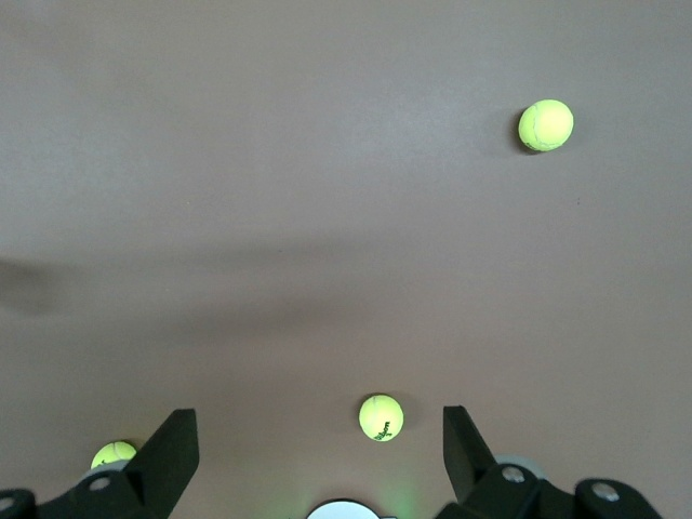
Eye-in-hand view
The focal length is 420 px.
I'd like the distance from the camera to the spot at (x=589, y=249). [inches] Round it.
The camera sees the spot at (x=589, y=249) at a depth of 24 in.

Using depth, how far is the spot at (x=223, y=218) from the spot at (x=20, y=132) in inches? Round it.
The spot at (x=20, y=132) lies at a distance from the spot at (x=223, y=218) of about 13 in.

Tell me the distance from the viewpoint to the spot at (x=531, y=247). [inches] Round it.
In camera coordinates, the spot at (x=531, y=247) has a depth of 25 in.

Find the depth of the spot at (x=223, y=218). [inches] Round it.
In camera coordinates, the spot at (x=223, y=218) has a depth of 25 in.

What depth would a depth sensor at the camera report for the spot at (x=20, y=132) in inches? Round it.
Seen from the camera, the spot at (x=20, y=132) lies at a depth of 24 in.

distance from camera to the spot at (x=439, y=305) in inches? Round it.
In this image, the depth of the spot at (x=439, y=305) is roughly 25 in.

